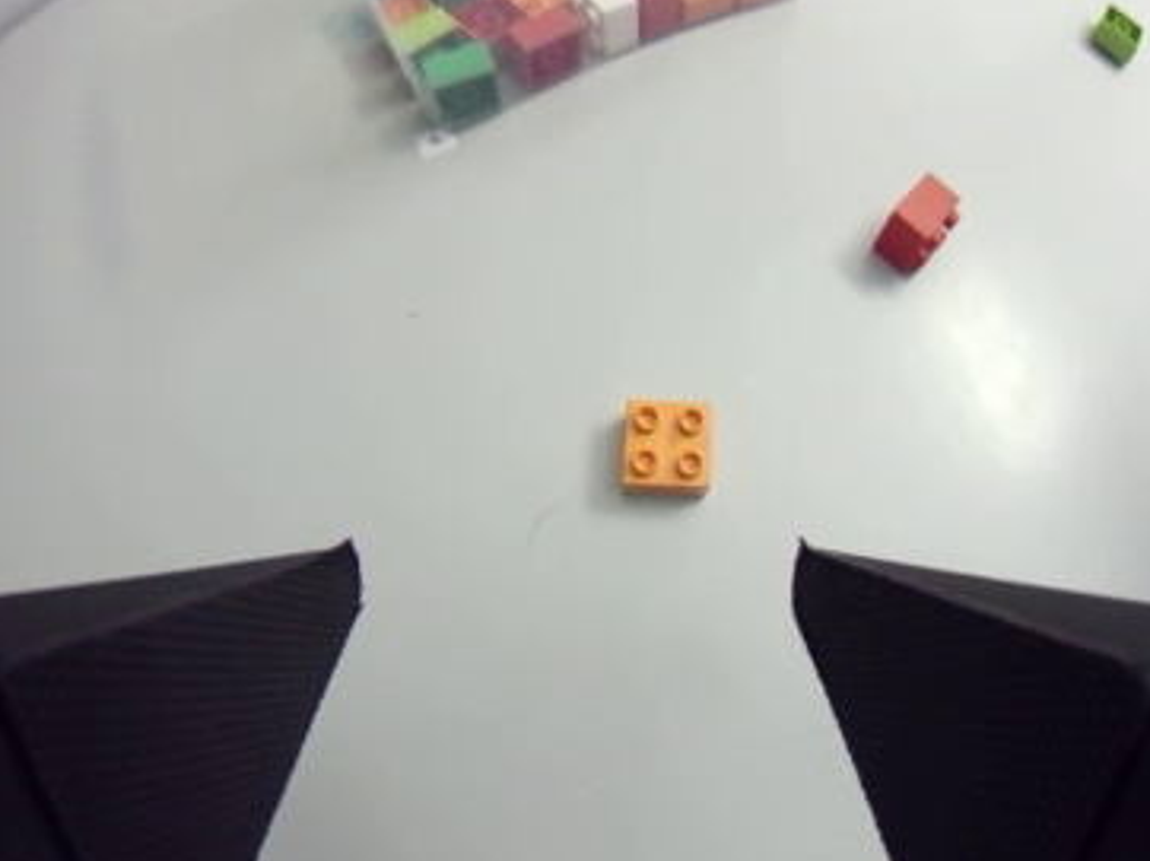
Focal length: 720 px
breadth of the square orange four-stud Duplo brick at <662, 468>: 3 centimetres
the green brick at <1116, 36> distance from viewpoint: 32 centimetres
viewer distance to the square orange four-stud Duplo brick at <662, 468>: 26 centimetres
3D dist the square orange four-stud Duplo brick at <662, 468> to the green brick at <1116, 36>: 41 centimetres
